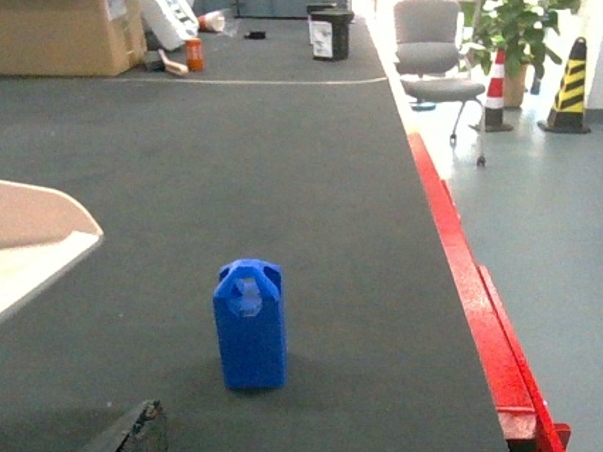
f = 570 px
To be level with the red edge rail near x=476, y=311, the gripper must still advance 14.7 in.
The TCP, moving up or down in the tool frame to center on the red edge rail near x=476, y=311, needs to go 8.3 in down.
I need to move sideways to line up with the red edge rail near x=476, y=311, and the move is 4.2 in to the right.
